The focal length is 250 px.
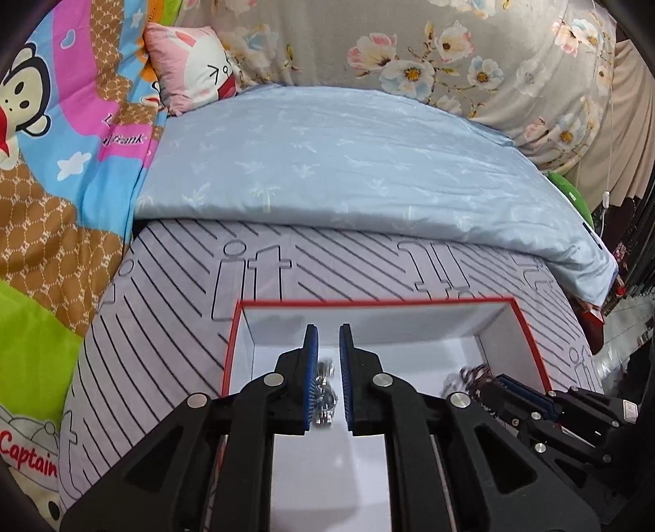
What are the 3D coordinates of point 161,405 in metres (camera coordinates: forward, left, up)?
(0.145, 0.131, -0.110)

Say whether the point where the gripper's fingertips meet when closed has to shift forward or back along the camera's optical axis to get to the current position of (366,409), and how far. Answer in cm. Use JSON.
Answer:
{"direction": "back", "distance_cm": 6.7}

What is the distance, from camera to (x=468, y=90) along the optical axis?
73.6cm

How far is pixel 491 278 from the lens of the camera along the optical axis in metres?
0.284

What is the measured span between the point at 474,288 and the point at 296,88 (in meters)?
0.871

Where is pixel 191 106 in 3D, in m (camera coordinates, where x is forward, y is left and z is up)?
(0.552, 0.399, 0.469)

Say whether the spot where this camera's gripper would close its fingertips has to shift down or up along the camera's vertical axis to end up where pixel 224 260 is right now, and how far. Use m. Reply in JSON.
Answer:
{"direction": "up", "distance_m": 0.041}

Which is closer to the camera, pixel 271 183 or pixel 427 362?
pixel 427 362

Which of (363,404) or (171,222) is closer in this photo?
(363,404)

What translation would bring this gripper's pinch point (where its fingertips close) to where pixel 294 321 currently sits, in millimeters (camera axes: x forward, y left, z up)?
(42, 23, -4)

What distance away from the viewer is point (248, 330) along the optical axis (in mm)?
176

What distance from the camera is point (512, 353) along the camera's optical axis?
171 millimetres

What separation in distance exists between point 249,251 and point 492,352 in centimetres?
27.7

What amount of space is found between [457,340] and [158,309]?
296mm

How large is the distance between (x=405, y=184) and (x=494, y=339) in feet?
0.822

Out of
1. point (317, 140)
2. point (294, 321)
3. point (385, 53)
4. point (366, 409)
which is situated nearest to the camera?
point (366, 409)

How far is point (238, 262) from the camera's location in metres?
0.258

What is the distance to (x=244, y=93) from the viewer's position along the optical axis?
2.305ft

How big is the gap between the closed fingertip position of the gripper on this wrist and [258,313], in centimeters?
5.6

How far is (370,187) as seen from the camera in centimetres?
32.9

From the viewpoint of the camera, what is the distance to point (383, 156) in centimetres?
41.8

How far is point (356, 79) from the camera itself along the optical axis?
78.3 cm

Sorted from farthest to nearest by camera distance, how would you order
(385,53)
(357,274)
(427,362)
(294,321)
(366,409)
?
1. (385,53)
2. (357,274)
3. (427,362)
4. (294,321)
5. (366,409)

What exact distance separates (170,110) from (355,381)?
79.8cm

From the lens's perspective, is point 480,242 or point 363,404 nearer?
point 363,404

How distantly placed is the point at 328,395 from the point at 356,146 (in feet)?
1.369

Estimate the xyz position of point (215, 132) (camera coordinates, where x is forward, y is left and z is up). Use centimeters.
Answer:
(42.7, 22.8, 27.3)
